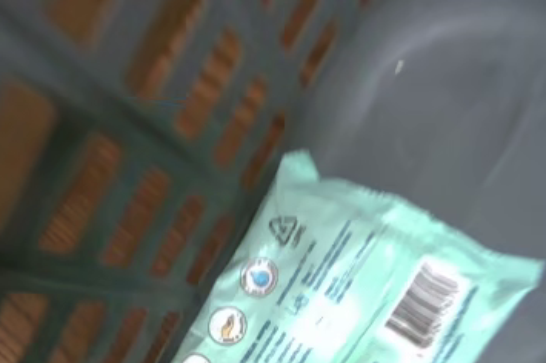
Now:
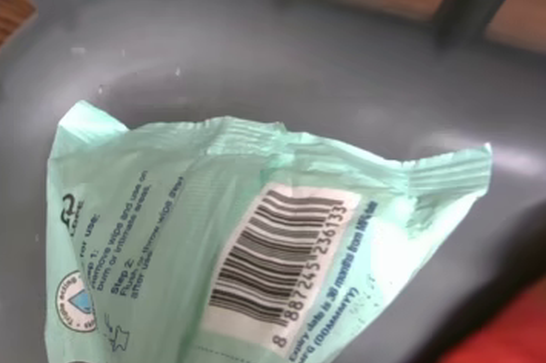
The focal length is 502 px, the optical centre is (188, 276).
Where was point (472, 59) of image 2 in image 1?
out of view
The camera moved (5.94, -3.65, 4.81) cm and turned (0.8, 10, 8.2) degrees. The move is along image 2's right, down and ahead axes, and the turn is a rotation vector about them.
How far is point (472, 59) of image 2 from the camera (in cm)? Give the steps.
In image 1: out of view, so can't triangulate
Estimated depth ~ 10.2 cm
